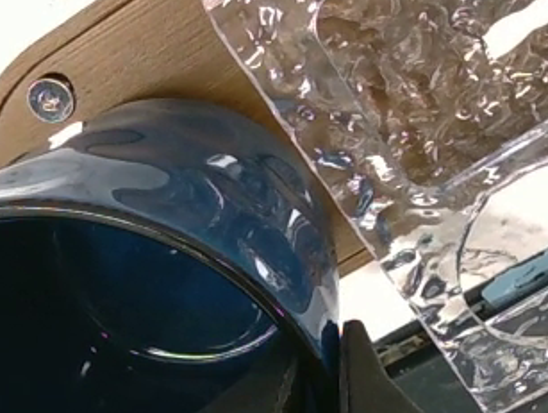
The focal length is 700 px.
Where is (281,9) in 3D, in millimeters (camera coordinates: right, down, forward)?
(1, -28, 103)

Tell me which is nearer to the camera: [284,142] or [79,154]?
[79,154]

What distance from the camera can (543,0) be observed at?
179 mm

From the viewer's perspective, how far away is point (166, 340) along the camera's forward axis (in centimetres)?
19.6

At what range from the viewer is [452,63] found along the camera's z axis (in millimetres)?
186

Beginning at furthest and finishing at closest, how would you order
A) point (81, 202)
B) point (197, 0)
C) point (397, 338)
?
point (397, 338)
point (197, 0)
point (81, 202)

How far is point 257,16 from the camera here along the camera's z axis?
103mm

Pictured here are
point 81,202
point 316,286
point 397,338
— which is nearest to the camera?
point 81,202

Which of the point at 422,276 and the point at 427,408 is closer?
the point at 422,276

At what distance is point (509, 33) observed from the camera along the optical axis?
0.18 meters

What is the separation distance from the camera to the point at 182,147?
145 millimetres

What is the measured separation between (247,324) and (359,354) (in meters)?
0.08

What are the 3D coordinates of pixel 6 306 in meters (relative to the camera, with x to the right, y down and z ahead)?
(-0.063, 0.024, 0.174)

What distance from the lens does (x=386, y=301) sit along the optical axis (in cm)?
24.6

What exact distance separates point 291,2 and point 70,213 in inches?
1.77

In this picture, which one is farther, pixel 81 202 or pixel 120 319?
pixel 120 319

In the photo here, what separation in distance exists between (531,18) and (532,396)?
0.10 meters

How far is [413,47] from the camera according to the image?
0.18 meters

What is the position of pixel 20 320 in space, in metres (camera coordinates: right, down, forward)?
(-0.061, 0.028, 0.177)

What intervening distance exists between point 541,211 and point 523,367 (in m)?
0.12

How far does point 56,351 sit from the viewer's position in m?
0.18

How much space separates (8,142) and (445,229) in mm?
129
